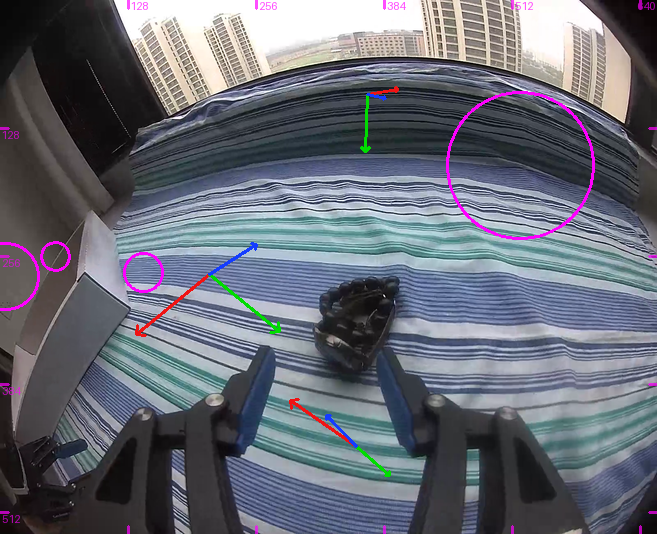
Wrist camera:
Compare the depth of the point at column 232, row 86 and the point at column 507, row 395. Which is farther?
Looks like the point at column 232, row 86.
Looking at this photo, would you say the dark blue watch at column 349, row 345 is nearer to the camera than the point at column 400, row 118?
Yes.
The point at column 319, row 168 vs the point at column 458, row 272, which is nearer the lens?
The point at column 458, row 272, it seems.
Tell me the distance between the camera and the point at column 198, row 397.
Somewhere near 206 millimeters.
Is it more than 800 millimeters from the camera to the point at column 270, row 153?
No.
